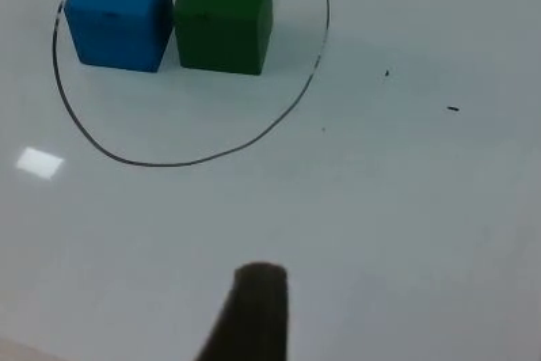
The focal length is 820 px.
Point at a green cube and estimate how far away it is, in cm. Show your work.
Location: (225, 14)
Edges: (174, 11), (272, 20)
Size in pixels = √((272 − 174)² + (20 − 11)²) = 98 px
True size ≈ 6.1 cm
Depth = focal length × true size ÷ size in pixels = 820 × 6.1 ÷ 98 = 51.0 cm
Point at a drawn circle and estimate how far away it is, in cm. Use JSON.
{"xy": [95, 135], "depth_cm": 48.1}
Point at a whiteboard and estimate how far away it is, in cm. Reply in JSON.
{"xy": [473, 197], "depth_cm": 44.3}
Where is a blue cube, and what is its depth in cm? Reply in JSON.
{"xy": [118, 12], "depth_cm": 47.5}
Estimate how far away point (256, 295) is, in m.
0.103
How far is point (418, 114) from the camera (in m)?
0.482
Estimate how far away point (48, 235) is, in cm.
43.7
